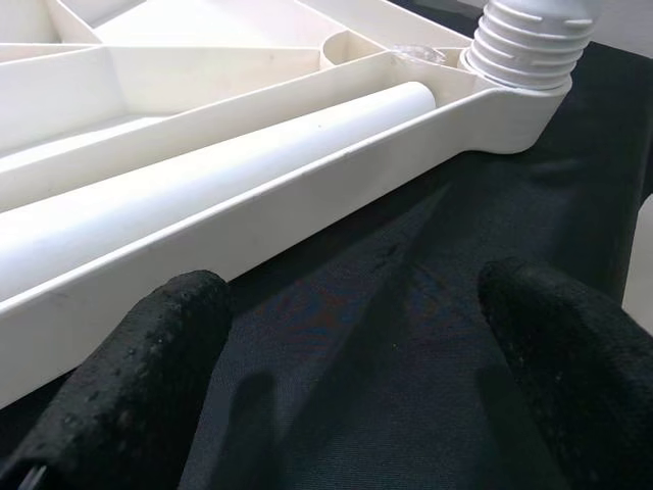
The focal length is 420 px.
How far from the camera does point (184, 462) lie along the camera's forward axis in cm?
7.2

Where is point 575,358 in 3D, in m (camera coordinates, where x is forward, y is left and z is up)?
(0.069, -0.041, -0.019)

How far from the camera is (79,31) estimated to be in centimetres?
24.1

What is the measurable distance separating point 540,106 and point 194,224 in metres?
0.193

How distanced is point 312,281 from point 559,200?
5.79 inches

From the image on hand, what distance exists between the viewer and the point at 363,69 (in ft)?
0.762

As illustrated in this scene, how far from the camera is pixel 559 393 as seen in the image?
0.237ft

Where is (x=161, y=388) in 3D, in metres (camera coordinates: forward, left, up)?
(0.064, 0.026, -0.022)

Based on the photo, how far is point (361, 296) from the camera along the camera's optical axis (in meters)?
0.173

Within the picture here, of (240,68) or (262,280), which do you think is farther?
(240,68)

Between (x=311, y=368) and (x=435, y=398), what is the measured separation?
0.045m

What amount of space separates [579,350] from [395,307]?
0.104 meters

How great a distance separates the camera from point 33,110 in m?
0.209

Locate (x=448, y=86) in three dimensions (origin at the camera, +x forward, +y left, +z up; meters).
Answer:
(0.232, -0.067, 0.089)

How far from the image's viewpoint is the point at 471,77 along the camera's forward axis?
0.732 feet

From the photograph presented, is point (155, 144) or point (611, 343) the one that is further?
point (155, 144)

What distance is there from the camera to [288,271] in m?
0.180

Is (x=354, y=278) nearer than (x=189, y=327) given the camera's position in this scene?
No

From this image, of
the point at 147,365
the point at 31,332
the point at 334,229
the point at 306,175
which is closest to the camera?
the point at 147,365

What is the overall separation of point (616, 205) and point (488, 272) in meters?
0.175

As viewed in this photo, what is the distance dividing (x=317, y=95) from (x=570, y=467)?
0.196 m

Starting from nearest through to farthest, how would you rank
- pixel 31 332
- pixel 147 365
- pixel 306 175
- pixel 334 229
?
pixel 147 365
pixel 31 332
pixel 306 175
pixel 334 229

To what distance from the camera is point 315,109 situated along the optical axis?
22.2 cm
